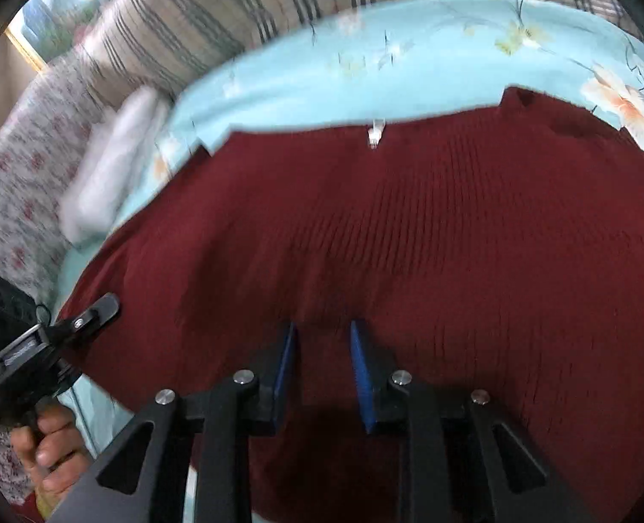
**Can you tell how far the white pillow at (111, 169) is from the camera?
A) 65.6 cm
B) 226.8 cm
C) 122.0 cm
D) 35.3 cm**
D)

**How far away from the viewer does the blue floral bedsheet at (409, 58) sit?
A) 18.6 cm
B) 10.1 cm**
A)

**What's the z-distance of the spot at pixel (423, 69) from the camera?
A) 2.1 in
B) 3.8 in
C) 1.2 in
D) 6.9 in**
D)

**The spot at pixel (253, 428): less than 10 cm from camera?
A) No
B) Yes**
B)

